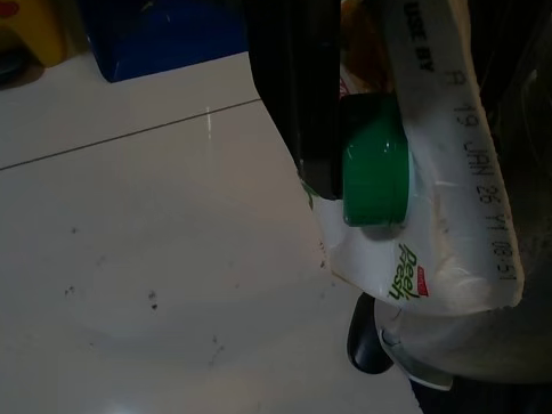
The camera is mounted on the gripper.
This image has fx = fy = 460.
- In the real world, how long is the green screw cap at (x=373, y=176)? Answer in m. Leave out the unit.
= 0.025
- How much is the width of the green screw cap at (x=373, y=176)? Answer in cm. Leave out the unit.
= 1.2
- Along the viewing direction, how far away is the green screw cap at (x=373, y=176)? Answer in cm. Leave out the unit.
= 8.4
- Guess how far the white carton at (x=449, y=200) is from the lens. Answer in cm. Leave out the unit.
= 8.2
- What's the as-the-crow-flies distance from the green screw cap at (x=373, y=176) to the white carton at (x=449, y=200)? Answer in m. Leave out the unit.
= 0.014
